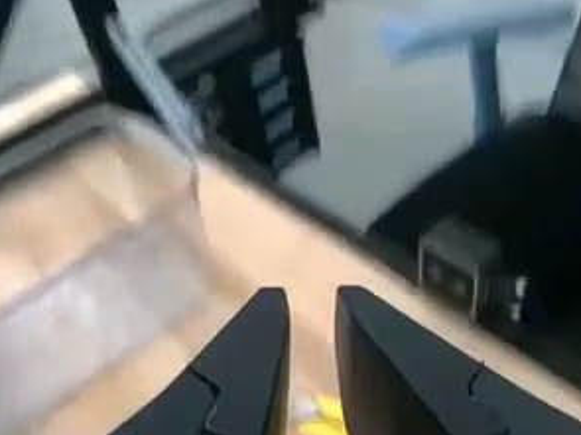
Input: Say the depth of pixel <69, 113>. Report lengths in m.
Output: 0.684
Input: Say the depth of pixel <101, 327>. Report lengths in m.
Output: 0.410
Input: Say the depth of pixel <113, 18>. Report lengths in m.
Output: 0.618
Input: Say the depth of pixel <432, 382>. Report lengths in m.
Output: 0.072
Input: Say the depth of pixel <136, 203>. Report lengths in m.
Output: 0.566
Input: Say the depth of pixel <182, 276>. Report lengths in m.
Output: 0.438
